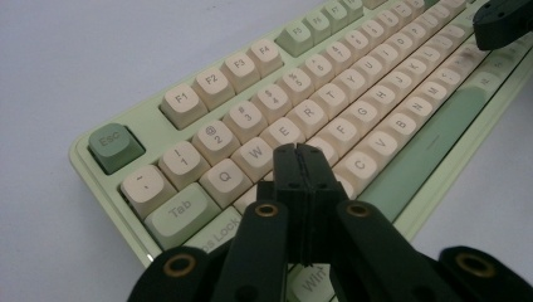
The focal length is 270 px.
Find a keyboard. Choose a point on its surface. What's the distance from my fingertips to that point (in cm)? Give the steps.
Where the fingertips would meet: at (291, 166), depth ≈ 11.2 cm
Keyboard: at (190, 106), depth ≈ 13.6 cm
Ahead = object depth − fingertip depth = 13.6 − 11.2 = 2.4 cm
Right of the fingertips ≈ -4.8 cm
Down from the fingertips ≈ -2.9 cm
Straight-line distance = √(ahead² + right² + down²) = √(2.4² + (-4.8)² + (-2.9)²) = 6.1 cm
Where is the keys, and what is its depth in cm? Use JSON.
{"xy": [285, 134], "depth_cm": 13.8}
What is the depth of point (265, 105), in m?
0.143
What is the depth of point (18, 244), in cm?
13.1
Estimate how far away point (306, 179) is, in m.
0.082
